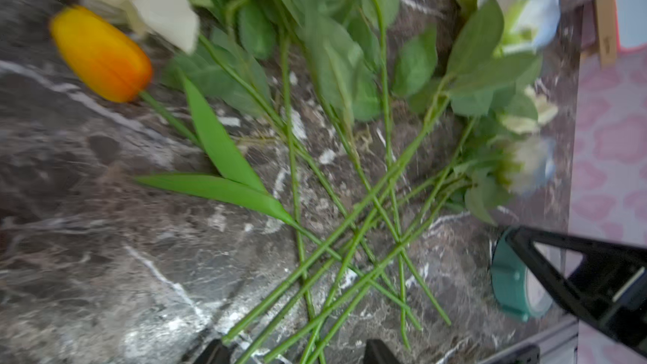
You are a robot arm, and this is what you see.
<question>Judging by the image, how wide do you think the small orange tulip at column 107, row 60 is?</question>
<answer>~3 cm</answer>
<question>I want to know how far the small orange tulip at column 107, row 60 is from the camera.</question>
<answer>~13 cm</answer>
